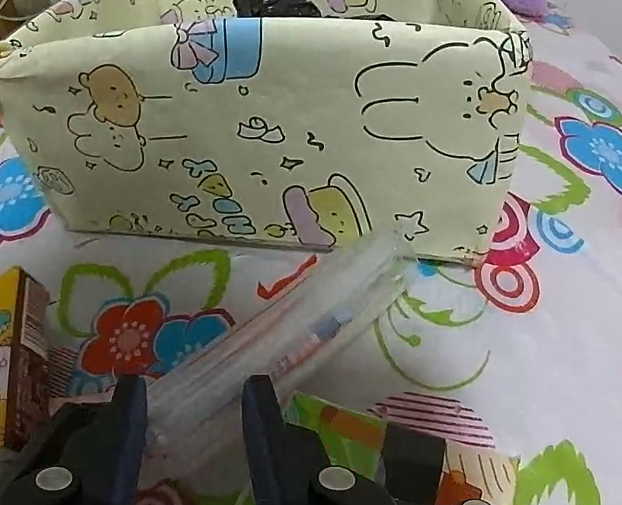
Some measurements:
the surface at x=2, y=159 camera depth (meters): 0.258
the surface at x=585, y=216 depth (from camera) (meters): 0.212
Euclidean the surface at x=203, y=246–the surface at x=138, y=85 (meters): 0.081
